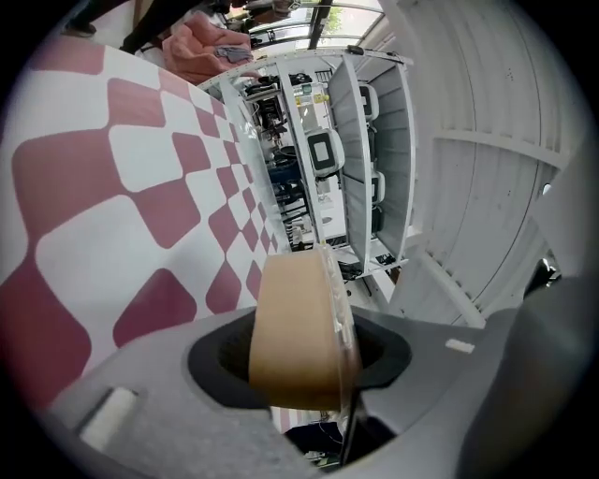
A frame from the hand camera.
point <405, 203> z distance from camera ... 1.16 m
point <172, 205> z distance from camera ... 0.13 m
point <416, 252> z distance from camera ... 2.22 m
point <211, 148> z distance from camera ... 0.23 m
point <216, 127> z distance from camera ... 0.26 m
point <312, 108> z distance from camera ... 5.40 m
